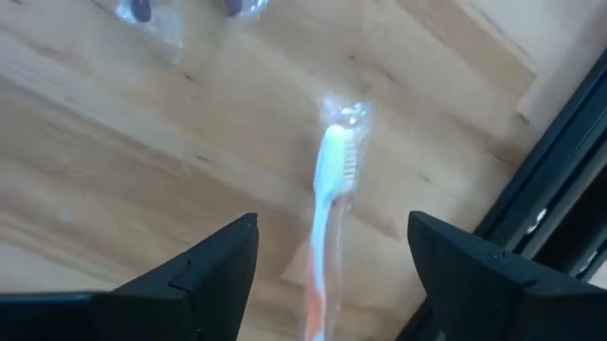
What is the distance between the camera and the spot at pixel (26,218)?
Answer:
0.113 m.
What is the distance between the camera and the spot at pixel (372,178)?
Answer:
0.144 m.
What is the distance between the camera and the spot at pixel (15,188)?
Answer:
0.110 m.
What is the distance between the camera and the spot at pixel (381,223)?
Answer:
0.153 m.
